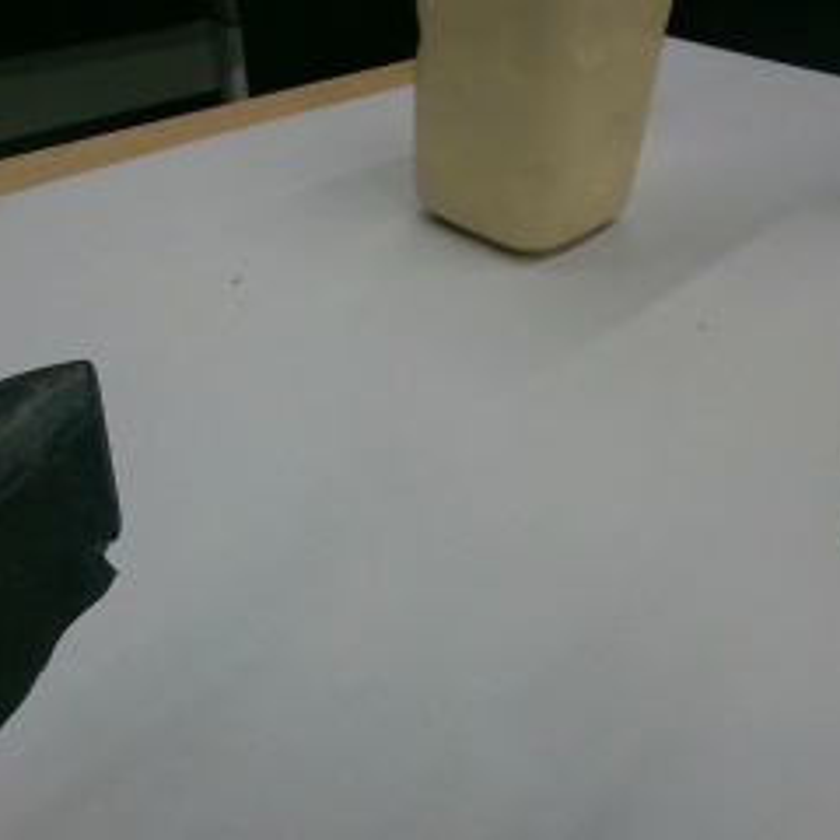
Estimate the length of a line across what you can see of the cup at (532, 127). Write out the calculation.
Physical span ≈ 9.7 cm
Edge pixels: (418, 127), (645, 127)
Apparent span = 645 − 418 = 227 px
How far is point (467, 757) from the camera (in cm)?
16.1
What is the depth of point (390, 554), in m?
0.203
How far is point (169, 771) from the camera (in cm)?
15.5
